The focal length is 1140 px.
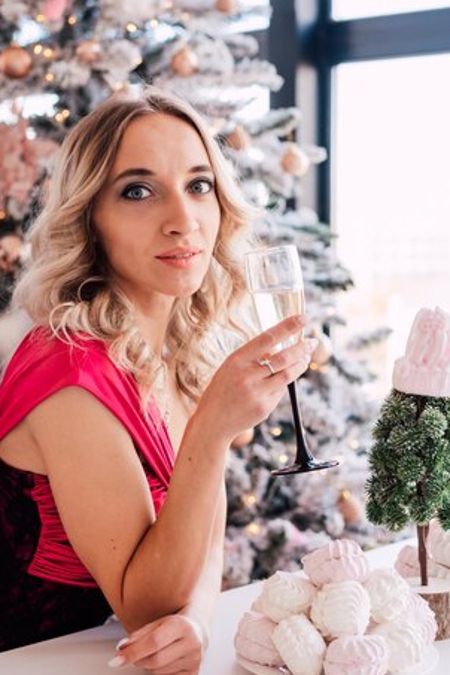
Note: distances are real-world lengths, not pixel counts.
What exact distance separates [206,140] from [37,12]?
1301 millimetres

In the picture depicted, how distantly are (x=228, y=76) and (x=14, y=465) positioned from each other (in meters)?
1.80

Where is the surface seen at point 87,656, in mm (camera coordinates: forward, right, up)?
(1493, -179, -415)

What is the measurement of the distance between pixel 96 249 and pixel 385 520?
0.76 metres

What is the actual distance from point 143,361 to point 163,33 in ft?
5.75

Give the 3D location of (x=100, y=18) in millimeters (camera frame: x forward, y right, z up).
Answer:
(3181, -349, 895)

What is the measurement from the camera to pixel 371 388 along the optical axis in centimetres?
413

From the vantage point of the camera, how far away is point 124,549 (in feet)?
5.44

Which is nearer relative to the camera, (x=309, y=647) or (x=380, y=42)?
(x=309, y=647)

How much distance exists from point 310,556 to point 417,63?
2817 mm

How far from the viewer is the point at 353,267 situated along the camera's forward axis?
410 cm

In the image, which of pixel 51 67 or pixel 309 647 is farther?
pixel 51 67

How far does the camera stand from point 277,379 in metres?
1.52

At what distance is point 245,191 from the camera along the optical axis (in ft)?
10.9

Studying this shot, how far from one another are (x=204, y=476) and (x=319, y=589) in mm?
280

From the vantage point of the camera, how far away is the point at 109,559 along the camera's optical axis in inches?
65.4

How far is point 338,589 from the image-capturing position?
136cm

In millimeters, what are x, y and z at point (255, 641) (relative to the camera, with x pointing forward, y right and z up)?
(1408, 38, -374)

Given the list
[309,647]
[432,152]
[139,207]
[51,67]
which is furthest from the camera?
[432,152]

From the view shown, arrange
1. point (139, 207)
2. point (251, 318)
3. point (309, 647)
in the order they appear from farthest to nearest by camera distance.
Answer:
point (251, 318) > point (139, 207) > point (309, 647)

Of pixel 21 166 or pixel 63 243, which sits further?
pixel 21 166

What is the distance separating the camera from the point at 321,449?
342 centimetres

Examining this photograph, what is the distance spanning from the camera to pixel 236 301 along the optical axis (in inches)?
91.8
